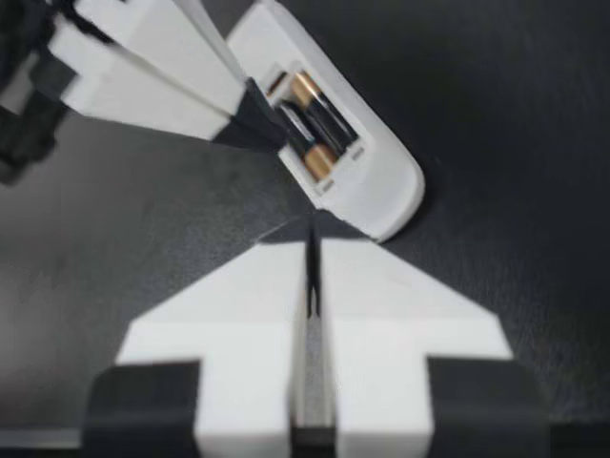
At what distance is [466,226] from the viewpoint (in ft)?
0.851

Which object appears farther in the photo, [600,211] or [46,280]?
[46,280]

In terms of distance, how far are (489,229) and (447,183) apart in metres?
0.028

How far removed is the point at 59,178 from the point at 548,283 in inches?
13.57

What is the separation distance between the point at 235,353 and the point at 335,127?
0.730ft

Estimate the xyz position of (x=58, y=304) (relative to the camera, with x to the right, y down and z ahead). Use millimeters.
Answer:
(-169, 47, 422)

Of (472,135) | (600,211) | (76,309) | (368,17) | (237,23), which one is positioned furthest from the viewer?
(76,309)

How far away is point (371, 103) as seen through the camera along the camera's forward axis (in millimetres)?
294

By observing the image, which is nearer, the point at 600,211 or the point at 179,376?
the point at 179,376

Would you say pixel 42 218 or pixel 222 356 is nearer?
pixel 222 356

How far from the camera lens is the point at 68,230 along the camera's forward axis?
427 mm

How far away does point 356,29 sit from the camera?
0.304 meters

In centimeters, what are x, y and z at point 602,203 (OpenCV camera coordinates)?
(11.4, -1.3, 22.9)

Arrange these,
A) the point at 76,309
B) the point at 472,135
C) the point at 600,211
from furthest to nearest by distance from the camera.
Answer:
the point at 76,309 > the point at 472,135 > the point at 600,211

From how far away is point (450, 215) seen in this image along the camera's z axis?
26.4cm

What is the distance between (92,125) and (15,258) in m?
0.124

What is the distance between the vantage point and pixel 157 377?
0.061 metres

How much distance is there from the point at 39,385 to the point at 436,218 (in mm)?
307

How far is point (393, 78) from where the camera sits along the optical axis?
0.945 ft

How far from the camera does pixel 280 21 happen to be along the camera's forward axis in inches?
11.91

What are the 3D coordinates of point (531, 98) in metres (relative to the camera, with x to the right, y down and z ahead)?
(0.094, -0.057, 0.249)

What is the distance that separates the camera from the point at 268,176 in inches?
12.87

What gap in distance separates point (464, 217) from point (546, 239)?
35 millimetres
